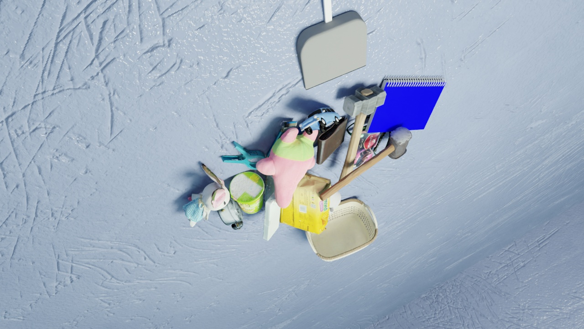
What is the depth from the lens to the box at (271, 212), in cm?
125.2
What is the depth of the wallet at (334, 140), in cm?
116.6
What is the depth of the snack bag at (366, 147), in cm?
129.7
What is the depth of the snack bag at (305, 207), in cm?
127.0
